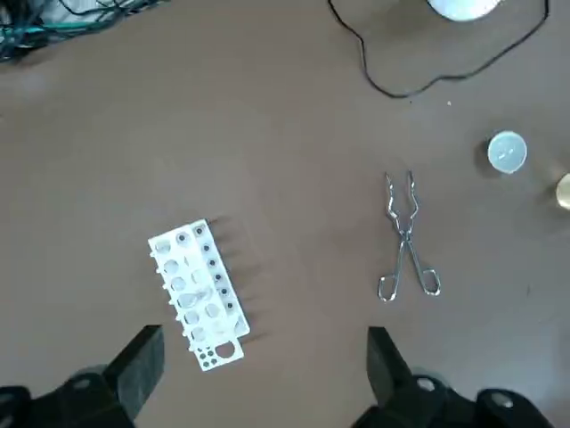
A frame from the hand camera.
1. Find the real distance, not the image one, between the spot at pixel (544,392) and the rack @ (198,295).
65.4 centimetres
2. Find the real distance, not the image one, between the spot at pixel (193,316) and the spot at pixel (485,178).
54.4 centimetres
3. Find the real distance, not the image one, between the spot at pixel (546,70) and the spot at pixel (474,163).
19.5 centimetres
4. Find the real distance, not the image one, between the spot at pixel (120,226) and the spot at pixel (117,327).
18.7 centimetres
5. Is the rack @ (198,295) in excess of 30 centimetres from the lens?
yes
